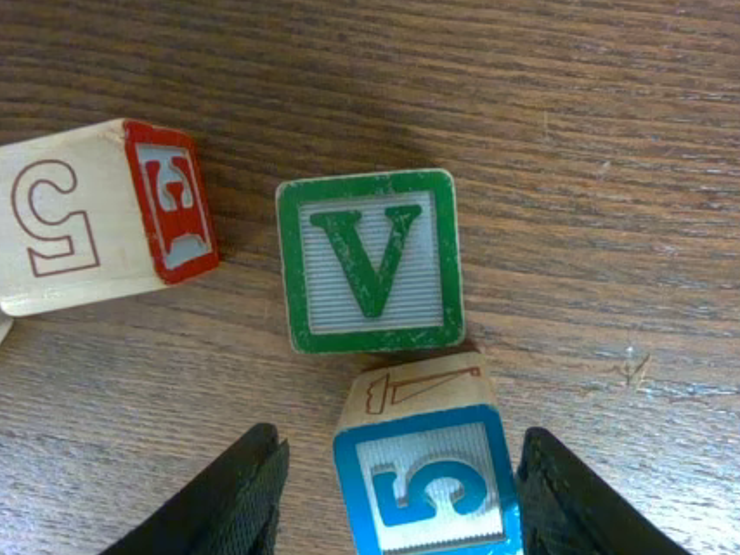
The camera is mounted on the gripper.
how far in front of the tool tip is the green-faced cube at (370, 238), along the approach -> The axial distance from the jaws to the green-faced cube at (370, 238) is 0.013 m.
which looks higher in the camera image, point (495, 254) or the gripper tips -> In the camera image, point (495, 254) appears higher than the gripper tips.
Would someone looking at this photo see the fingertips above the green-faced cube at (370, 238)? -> No.
